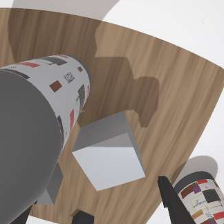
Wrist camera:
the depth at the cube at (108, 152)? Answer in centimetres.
12.8 centimeters

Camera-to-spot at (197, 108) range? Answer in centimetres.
16.1 centimeters

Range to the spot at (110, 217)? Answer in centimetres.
22.0 centimeters

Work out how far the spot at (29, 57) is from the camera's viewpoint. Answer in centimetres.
14.6 centimeters

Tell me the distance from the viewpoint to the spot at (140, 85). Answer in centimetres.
15.5 centimeters

